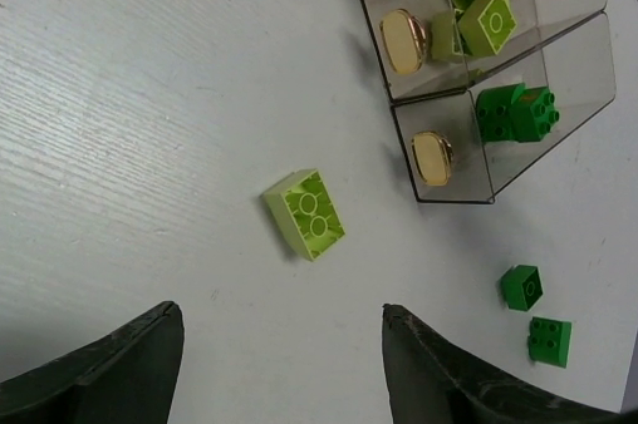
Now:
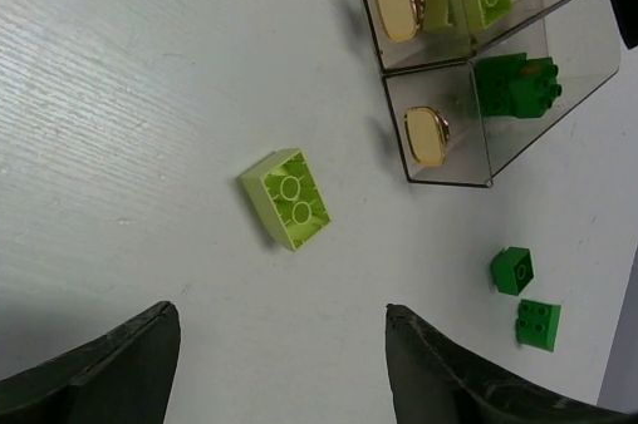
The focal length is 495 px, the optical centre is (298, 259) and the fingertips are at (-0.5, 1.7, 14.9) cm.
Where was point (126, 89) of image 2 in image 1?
[165, 117]
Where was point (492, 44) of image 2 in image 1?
[491, 74]
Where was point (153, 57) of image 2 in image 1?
[188, 90]
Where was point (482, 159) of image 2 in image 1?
[484, 179]
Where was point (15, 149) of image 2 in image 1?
[72, 168]
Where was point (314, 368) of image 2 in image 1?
[331, 374]
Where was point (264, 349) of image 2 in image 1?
[284, 354]
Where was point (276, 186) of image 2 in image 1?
[296, 202]
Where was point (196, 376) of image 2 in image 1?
[219, 378]
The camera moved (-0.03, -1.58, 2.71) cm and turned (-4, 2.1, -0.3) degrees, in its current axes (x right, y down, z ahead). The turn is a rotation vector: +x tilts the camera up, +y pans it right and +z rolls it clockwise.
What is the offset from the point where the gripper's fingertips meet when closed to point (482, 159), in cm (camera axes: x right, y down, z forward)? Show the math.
Match in image 1: (484, 179)
Lens distortion: small
With the camera's turn undone = (484, 179) rotated by (4, -2.1, 0.3) degrees = (466, 145)
Disparity in x = 466 - 482 = -16 px
Pixels from centre = 466 - 298 = 168 px
Depth = (focal length * move right - pixels from centre * move ahead) / disparity = (495 * (-0.03) - 168 * 2.71) / (-16) = (-14.85 - 455.28) / (-16) = -470.13 / (-16) = 29.4 cm
Right of the camera = (x - centre x) * depth / focal length = (482 - 298) * 29.4 / 495 = 10.9 cm
Down from the camera = (y - centre y) * depth / focal length = (159 - 259) * 29.4 / 495 = -5.9 cm
Offset = (right, down, depth) - fingertips = (10.9, -5.9, 29.4) - (-0.5, 1.7, 14.9) = (11.4, -7.6, 14.5) cm
Would the fingertips close on that exact spot? no
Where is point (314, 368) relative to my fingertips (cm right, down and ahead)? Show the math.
Match in image 1: (331, 374)
Lens distortion: small
With the camera's turn undone = (331, 374) rotated by (4, -2.1, 0.3) degrees = (312, 338)
Disparity in y = 338 - 368 = -30 px
Pixels from centre = 338 - 259 = 79 px
Depth = (focal length * move down - pixels from centre * move ahead) / disparity = (495 * (-1.58) - 79 * 2.71) / (-30) = (-782.1 - 214.09) / (-30) = -996.19 / (-30) = 33.2 cm
Right of the camera = (x - centre x) * depth / focal length = (314 - 298) * 33.2 / 495 = 1.1 cm
Down from the camera = (y - centre y) * depth / focal length = (368 - 259) * 33.2 / 495 = 7.3 cm
Offset = (right, down, depth) - fingertips = (1.1, 7.3, 33.2) - (-0.5, 1.7, 14.9) = (1.6, 5.6, 18.3) cm
Would the fingertips close on that exact spot? no
